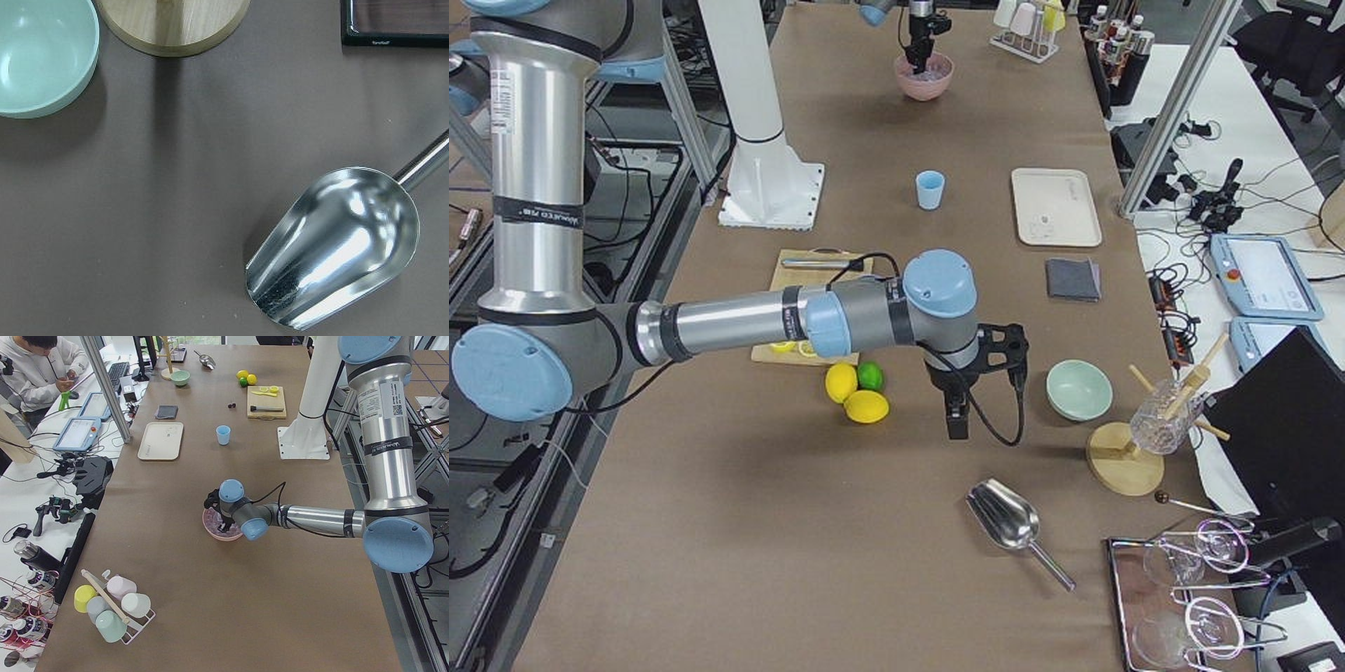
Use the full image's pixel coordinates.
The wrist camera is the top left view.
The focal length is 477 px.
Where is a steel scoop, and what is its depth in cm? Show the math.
Location: (339, 244)
Endpoints: (348, 167), (406, 265)
Size in pixels = sqrt((406 - 348)^2 + (265 - 167)^2) = 114 px
Physical size ≈ 9.1 cm
Depth = focal length * physical size / size in pixels = 477 * 9.1 / 114 = 38.1 cm
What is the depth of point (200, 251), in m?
0.418
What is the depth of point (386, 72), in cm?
44.8
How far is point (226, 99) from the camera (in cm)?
44.3
